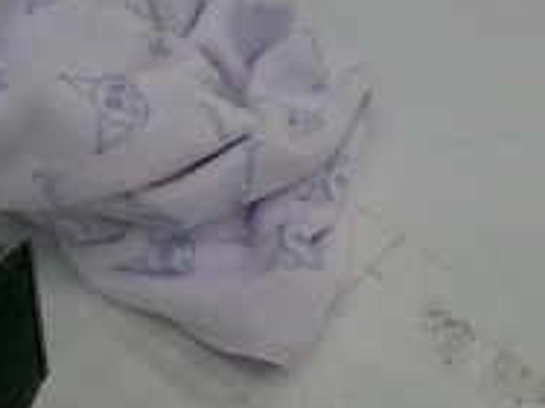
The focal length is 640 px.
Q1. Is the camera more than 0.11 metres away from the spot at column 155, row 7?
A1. Yes.

